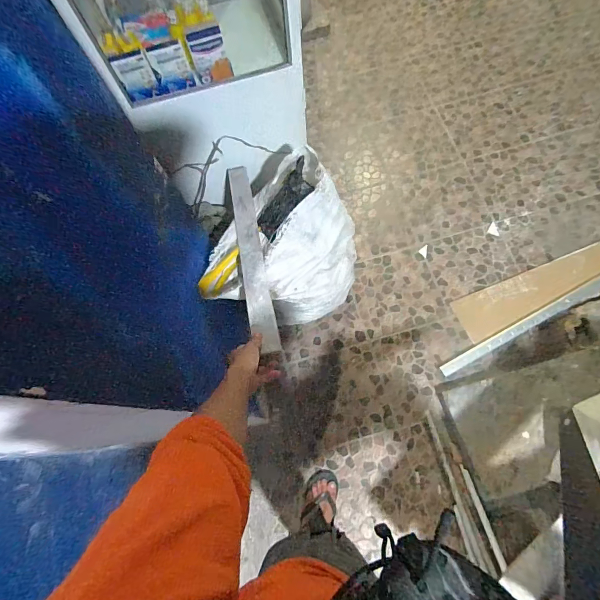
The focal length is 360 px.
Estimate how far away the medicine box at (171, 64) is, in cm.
83.5
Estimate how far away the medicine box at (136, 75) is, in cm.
82.8
